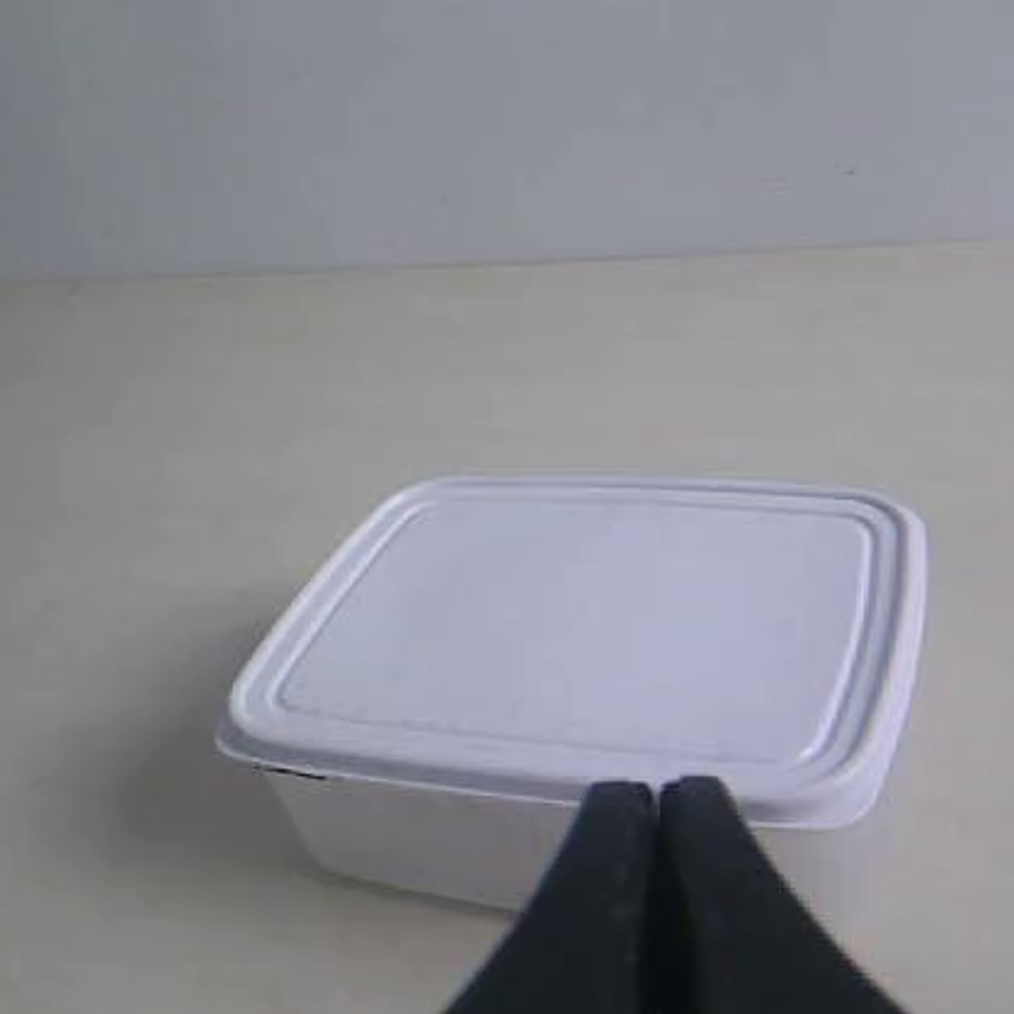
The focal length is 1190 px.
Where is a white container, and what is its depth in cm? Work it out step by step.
Position in the image: (513, 641)
Edges: (238, 680), (905, 704)
Size in the image = √((905 − 238)² + (704 − 680)²) = 667 px
True size ≈ 18.7 cm
Distance = focal length × true size ÷ size in the image = 1190 × 18.7 ÷ 667 = 33.4 cm
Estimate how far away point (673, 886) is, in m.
0.095
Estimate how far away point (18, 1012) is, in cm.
33.9
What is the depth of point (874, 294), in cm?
63.9
